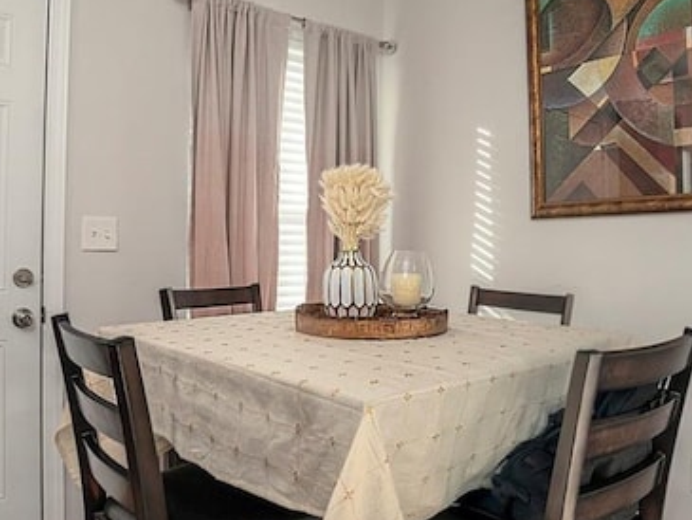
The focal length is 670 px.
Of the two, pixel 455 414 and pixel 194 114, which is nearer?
pixel 455 414

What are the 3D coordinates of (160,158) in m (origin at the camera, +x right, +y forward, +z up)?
(-0.72, 2.60, 0.40)

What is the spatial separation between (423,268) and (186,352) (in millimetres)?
675

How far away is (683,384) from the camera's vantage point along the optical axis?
4.49 ft

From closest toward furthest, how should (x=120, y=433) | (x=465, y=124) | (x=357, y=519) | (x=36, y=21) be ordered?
1. (x=357, y=519)
2. (x=120, y=433)
3. (x=36, y=21)
4. (x=465, y=124)

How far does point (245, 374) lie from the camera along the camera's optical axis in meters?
1.29

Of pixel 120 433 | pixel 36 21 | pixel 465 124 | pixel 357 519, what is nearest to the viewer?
pixel 357 519

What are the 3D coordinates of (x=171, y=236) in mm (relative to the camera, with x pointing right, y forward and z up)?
(-681, 2637, 95)

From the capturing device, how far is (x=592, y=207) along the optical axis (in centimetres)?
247

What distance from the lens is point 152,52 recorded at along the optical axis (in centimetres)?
258

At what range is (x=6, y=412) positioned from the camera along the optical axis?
230cm

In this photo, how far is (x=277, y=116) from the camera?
2.89 meters

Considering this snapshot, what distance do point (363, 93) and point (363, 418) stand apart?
2421 mm

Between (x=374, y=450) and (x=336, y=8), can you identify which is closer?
(x=374, y=450)

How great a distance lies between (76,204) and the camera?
7.85ft

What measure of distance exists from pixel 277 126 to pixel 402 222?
80cm

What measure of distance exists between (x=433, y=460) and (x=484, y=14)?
2.28m

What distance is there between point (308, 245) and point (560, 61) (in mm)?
1314

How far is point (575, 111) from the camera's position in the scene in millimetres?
2511

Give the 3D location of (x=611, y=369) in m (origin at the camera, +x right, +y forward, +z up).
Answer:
(0.43, 1.09, -0.18)

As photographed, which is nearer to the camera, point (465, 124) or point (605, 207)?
point (605, 207)

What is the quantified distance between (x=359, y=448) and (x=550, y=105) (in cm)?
196

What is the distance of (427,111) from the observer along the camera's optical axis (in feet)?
10.3
